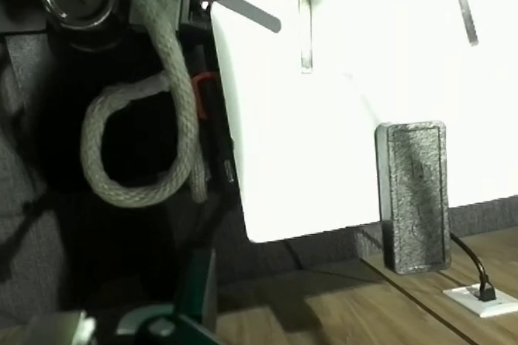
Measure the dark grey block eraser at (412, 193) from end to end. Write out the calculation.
Real size ≈ 12.6 cm
Opposite edges: (410, 123), (416, 271)
Apparent size = √((416 − 410)² + (271 − 123)²) = 148 px
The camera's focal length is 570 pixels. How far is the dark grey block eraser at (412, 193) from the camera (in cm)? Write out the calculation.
Depth = focal length × real size ÷ apparent size = 570 × 12.6 ÷ 148 = 48.5 cm
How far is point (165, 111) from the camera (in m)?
0.50
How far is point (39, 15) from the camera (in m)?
0.46
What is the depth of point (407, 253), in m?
0.48
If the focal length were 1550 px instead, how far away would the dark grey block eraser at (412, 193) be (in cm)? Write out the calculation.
Depth = focal length × real size ÷ apparent size = 1550 × 12.6 ÷ 148 = 132.0 cm
